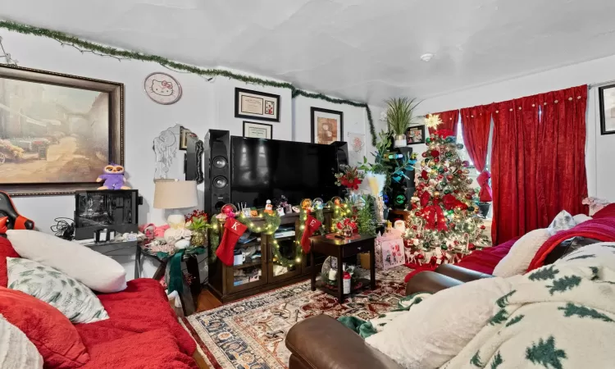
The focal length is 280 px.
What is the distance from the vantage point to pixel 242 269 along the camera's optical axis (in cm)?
297

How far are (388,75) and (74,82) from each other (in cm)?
336

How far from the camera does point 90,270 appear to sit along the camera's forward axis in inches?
61.7

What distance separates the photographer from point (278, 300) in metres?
2.73

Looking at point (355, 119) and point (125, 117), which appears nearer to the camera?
point (125, 117)

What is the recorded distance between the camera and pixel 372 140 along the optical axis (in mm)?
4824

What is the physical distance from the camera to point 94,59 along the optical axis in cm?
265

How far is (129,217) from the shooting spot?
251 centimetres

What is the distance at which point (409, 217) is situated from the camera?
12.5 ft

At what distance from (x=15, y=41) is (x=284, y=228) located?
9.44 ft

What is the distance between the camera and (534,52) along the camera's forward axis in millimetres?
2971

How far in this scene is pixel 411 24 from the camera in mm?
2379

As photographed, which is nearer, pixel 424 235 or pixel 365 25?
pixel 365 25

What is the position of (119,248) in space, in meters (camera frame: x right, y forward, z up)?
(-1.61, 2.38, -0.54)

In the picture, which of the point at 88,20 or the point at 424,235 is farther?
the point at 424,235

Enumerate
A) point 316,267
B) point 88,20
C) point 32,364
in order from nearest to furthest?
1. point 32,364
2. point 88,20
3. point 316,267

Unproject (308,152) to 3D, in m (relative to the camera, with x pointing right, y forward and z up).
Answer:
(0.02, 3.61, 0.41)

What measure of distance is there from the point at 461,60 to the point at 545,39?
0.72 m

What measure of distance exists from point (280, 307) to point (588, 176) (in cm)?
376

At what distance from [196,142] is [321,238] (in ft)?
5.65

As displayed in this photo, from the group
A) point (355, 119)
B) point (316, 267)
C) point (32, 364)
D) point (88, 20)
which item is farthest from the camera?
point (355, 119)

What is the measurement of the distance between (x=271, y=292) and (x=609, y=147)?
4.05 metres

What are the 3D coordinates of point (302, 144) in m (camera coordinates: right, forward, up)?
(-0.07, 3.56, 0.51)
